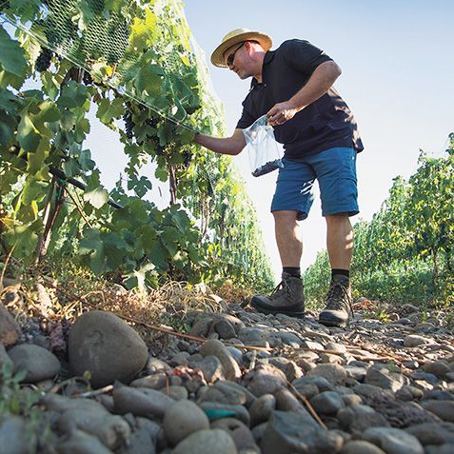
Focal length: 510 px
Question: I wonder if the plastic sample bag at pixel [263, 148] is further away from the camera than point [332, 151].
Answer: yes

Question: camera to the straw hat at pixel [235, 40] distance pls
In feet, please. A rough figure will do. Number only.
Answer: 9

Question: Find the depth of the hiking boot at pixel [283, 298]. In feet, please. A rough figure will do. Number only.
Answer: 8

